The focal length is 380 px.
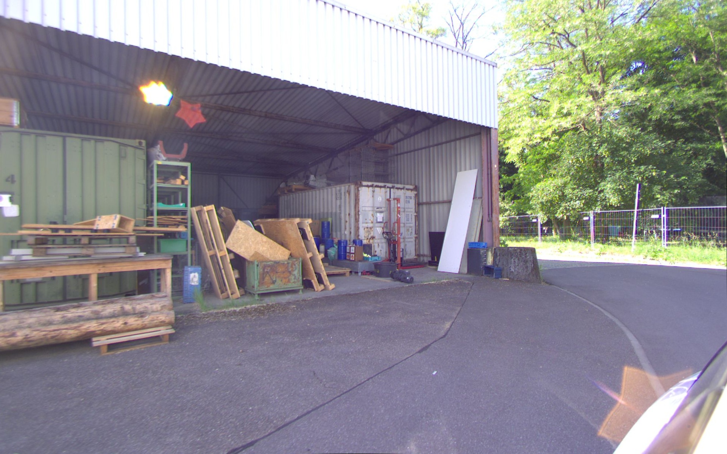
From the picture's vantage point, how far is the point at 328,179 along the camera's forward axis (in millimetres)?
14577

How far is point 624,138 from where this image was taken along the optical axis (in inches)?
692

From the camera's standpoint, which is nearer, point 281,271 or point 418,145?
point 281,271

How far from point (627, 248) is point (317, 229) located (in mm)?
13414

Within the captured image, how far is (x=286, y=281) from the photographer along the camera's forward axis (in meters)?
7.20

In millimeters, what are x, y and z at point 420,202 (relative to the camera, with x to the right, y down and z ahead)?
(2111, -651, 12772)

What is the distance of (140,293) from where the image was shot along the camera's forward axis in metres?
6.79

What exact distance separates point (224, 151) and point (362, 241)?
888cm

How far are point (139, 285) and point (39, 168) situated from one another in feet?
8.09

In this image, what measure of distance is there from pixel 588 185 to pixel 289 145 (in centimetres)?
1482

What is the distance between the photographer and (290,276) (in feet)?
23.8

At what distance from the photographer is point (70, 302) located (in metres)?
6.50

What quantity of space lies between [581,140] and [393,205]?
12617 millimetres

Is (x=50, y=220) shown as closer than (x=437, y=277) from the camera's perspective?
Yes

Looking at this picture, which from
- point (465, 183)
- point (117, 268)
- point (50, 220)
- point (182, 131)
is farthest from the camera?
point (182, 131)

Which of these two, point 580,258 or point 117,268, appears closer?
point 117,268

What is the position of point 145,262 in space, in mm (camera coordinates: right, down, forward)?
(-3397, 613, 6004)

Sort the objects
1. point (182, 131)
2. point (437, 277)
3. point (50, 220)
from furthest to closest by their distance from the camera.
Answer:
point (182, 131) → point (437, 277) → point (50, 220)

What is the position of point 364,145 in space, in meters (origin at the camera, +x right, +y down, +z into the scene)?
(0.19, -2.73, 13.72)

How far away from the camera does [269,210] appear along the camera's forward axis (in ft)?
58.9

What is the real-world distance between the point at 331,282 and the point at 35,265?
5.19 metres

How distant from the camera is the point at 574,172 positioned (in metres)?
20.1

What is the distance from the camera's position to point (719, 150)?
85.6ft
